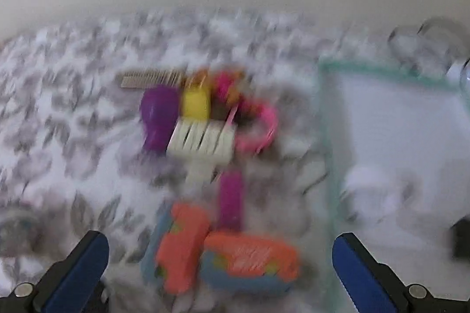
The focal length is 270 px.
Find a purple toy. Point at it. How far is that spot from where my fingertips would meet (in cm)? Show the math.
Where the fingertips would meet: at (220, 227), depth ≈ 12.9 cm
Purple toy: at (159, 117), depth ≈ 23.5 cm
Forward = object depth − fingertip depth = 23.5 − 12.9 = 10.6 cm
Right of the fingertips ≈ -5.3 cm
Down from the fingertips ≈ -6.9 cm
Distance = √(forward² + right² + down²) = √(10.6² + (-5.3)² + (-6.9)²) = 13.7 cm
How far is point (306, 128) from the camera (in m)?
0.268
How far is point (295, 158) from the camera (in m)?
0.249
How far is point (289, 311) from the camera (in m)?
0.175
